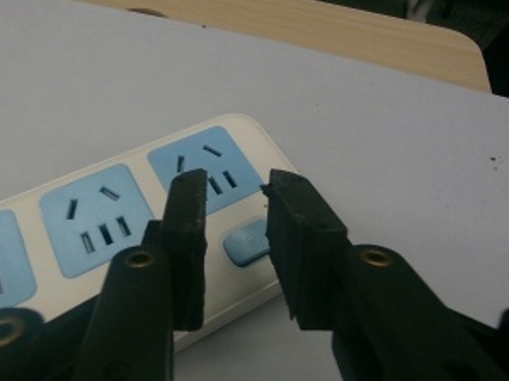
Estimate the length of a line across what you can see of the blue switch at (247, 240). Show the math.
Physical size ≈ 1.2 cm
Edge pixels: (241, 226), (256, 260)
Size in the image = √((256 − 241)² + (260 − 226)²) = 37 px
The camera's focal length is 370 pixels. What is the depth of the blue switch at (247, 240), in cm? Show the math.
Distance = focal length × physical size / size in the image = 370 × 1.2 / 37 = 12.0 cm
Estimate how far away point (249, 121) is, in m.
0.153
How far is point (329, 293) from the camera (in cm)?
7.5
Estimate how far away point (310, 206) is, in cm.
8.2
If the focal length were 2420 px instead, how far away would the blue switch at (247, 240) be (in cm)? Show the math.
Distance = focal length × physical size / size in the image = 2420 × 1.2 / 37 = 78.5 cm
